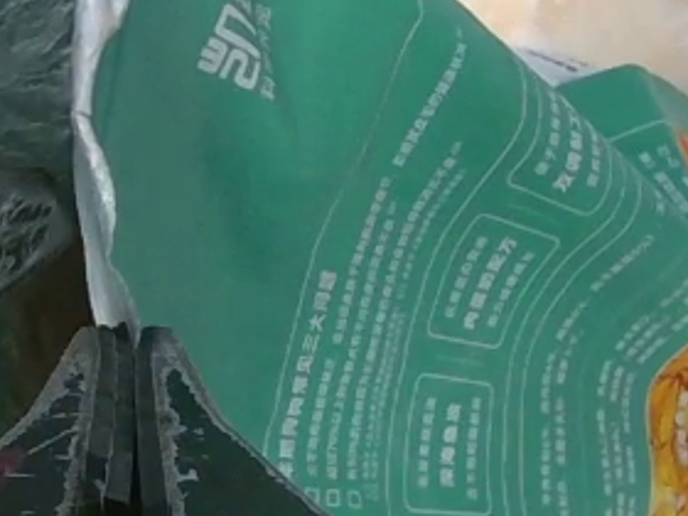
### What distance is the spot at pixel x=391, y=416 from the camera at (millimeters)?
The camera is 205 mm from the spot at pixel x=391, y=416.

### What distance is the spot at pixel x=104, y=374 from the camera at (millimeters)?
The camera is 118 mm from the spot at pixel x=104, y=374.

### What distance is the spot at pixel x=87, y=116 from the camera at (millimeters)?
The camera is 136 mm from the spot at pixel x=87, y=116.

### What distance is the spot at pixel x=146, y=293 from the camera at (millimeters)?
The camera is 147 mm from the spot at pixel x=146, y=293.

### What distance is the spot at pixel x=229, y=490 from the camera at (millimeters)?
The camera is 88 mm from the spot at pixel x=229, y=490.

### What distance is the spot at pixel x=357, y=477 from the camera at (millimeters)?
The camera is 199 mm from the spot at pixel x=357, y=477.

